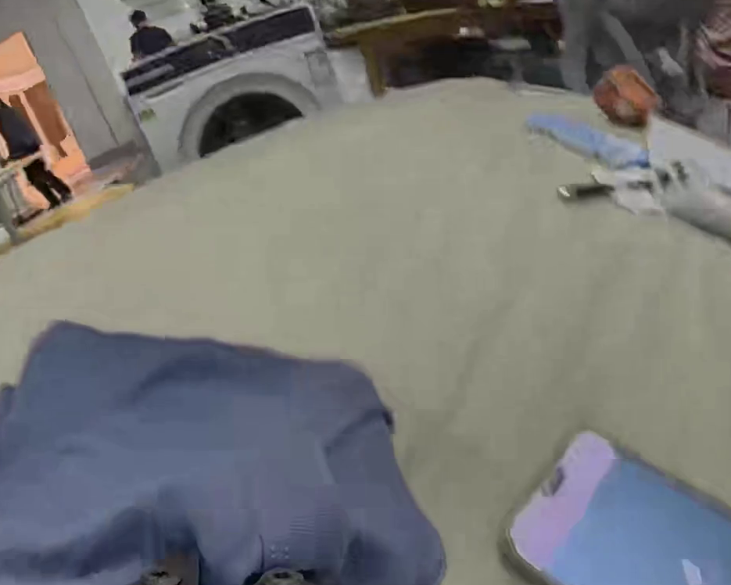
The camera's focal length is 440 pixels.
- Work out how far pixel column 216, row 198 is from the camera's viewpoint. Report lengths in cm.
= 61.1
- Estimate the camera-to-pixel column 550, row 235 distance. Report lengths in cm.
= 34.8
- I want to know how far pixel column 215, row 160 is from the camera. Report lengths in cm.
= 85.9
